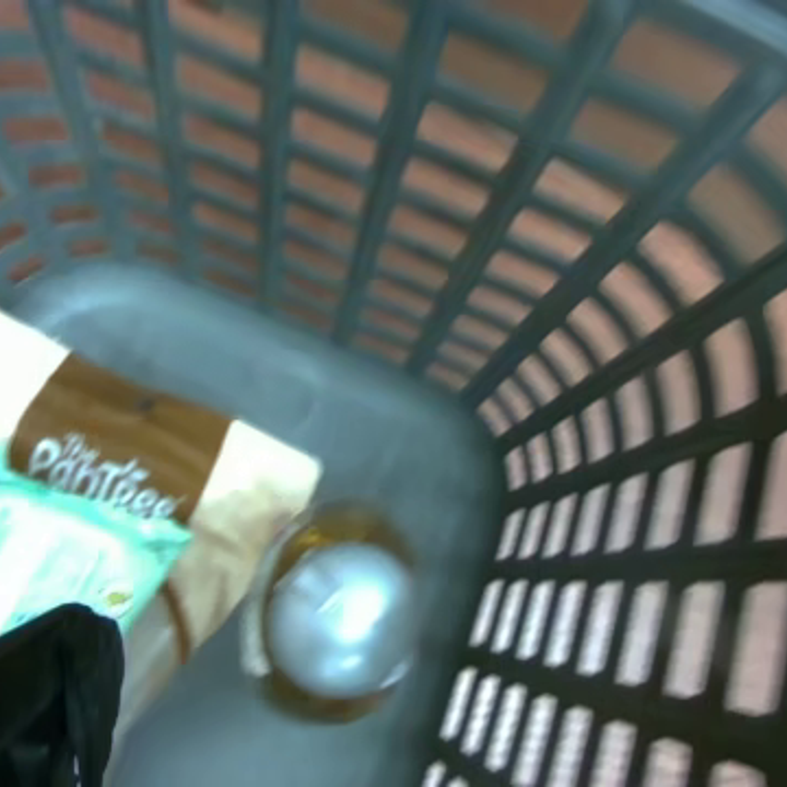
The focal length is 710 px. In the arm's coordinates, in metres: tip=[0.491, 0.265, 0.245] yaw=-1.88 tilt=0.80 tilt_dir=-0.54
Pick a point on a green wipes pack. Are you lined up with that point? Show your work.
Green wipes pack: pixel (27, 547)
Spot straight below the gripper: (384, 638)
Offset right in the picture ≈ -0.103 m
Offset up in the picture ≈ 0.025 m
Picture right, in the arm's axes = (cos(yaw), sin(yaw)) = (cos(-1.88), sin(-1.88)) = (-0.304, -0.953)
Picture up, in the arm's axes = (-sin(yaw), cos(yaw)) = (0.953, -0.304)
Move = offset right * picture right + offset up * picture up = -0.103 * (-0.304, -0.953) + 0.025 * (0.953, -0.304) = (0.055, 0.091) m
New position = tip + move = (0.491, 0.265) + (0.055, 0.091) = (0.546, 0.356) m
Distance to move = sqrt(0.055^2 + 0.091^2) = 0.106 m
Lined up (within 0.02 m)? 0.106 >= 0.02, so no
